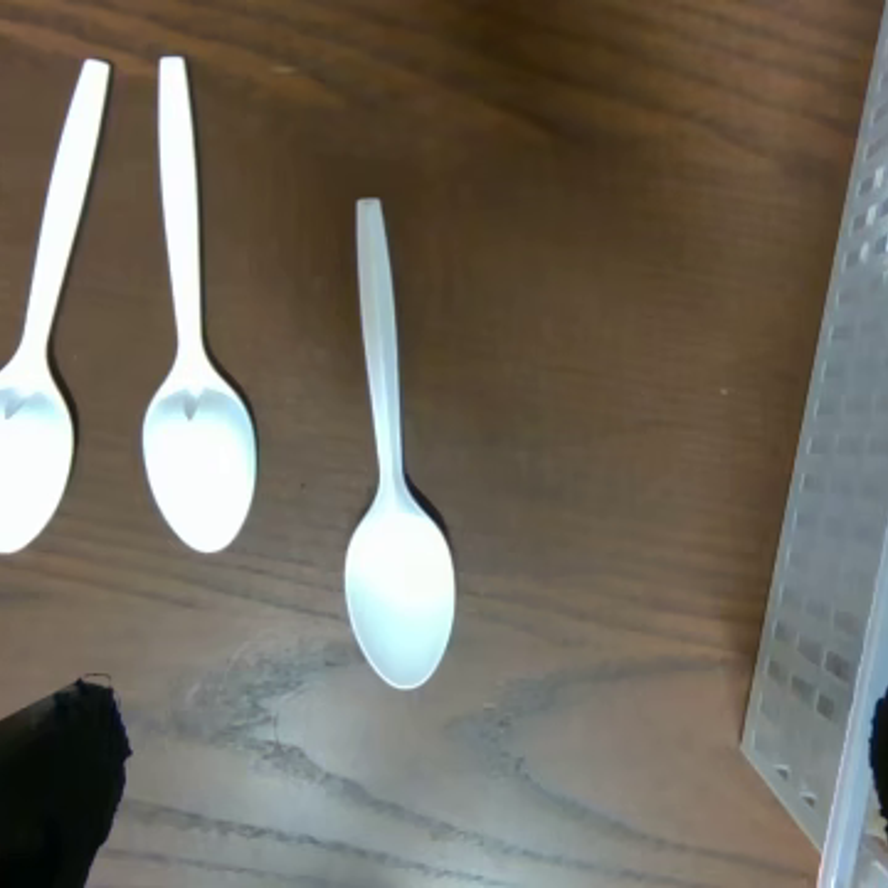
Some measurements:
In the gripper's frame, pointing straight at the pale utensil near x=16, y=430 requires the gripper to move down.
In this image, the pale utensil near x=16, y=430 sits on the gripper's left.
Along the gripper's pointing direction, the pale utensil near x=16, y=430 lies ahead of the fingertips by 6.7in.
